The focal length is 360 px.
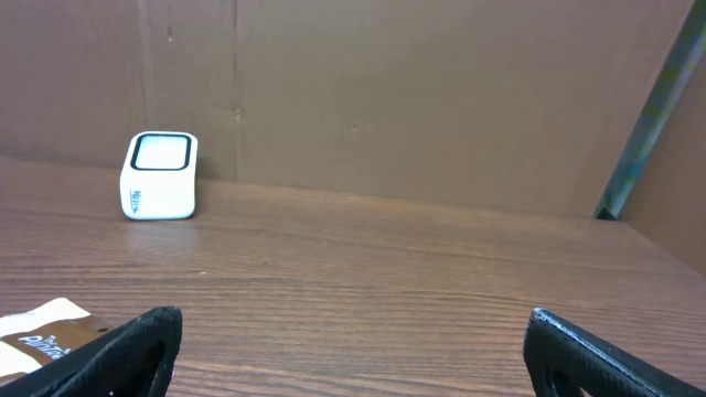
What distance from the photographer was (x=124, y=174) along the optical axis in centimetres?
46.6

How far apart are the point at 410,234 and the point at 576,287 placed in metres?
0.226

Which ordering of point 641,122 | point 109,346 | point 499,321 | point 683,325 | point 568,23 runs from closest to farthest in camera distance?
1. point 109,346
2. point 499,321
3. point 683,325
4. point 568,23
5. point 641,122

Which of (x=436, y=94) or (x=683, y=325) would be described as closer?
(x=683, y=325)

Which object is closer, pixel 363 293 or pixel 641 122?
pixel 363 293

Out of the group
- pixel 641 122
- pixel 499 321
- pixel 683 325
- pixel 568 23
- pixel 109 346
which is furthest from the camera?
pixel 641 122

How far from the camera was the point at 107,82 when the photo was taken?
0.579 metres

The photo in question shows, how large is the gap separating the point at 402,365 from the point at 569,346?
26.9 centimetres

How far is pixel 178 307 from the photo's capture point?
0.349 metres

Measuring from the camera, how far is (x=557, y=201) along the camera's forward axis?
0.676 meters

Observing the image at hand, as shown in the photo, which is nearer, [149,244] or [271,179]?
[149,244]

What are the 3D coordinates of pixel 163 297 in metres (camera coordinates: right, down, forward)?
(-0.188, 0.101, 0.359)

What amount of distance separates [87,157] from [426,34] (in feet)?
2.026

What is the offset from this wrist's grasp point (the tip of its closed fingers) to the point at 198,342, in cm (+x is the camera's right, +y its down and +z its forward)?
(-13.4, 9.4, 21.9)

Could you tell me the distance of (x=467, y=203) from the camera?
67.6cm

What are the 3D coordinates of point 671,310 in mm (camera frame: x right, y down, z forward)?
(401, 142, 443)

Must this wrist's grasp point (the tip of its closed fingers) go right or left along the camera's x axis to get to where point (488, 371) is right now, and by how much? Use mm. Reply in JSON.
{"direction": "right", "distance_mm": 126}

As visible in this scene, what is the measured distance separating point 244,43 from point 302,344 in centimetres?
45.9

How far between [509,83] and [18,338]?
0.686 meters

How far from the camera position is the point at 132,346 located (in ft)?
0.250

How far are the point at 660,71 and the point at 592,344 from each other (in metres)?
0.731

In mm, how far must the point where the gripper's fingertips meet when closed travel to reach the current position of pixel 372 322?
283

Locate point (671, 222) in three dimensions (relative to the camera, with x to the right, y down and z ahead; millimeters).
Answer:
(547, 43, 604)

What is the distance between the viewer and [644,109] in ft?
2.023

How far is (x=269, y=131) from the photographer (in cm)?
61.6

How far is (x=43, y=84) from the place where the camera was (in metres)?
0.580

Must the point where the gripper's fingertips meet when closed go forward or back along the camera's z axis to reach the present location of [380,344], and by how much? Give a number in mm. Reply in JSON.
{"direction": "forward", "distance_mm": 242}
